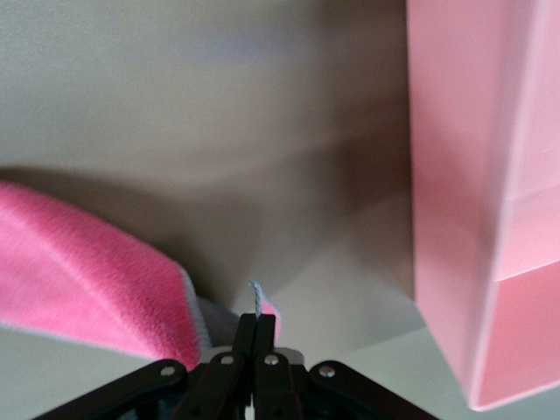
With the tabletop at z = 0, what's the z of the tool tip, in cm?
10.2
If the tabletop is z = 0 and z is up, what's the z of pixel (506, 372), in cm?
8.3
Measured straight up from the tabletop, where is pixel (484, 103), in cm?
7.9
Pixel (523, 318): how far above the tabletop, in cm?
4.6
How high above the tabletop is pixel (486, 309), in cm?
9.8
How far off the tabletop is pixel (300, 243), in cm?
0.0
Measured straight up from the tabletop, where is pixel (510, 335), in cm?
5.7
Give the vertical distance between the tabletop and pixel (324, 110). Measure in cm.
0.0
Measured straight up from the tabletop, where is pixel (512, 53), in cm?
9.3
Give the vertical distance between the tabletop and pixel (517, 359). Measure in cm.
7.7
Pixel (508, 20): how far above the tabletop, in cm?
8.8
